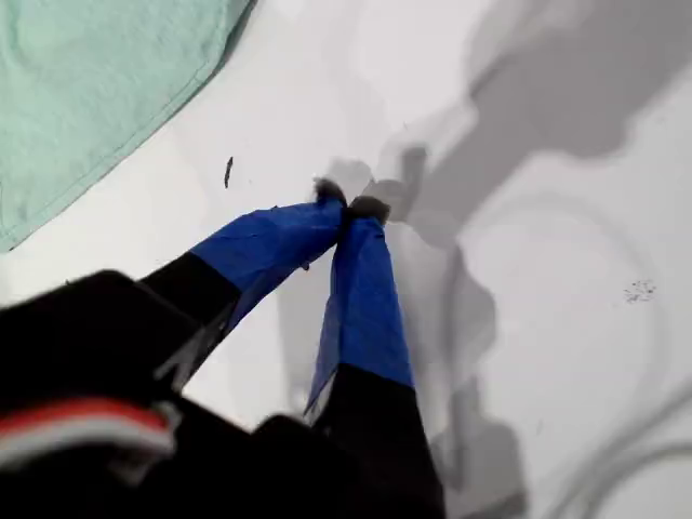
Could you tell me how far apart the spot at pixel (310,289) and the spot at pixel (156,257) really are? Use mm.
Roughly 79 millimetres

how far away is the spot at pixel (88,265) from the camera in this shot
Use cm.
Roughly 25.9 centimetres

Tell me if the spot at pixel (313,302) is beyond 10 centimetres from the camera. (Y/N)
Y

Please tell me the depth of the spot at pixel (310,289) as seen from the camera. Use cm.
Roughly 20.7 centimetres

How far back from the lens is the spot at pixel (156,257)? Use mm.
Roughly 239 millimetres

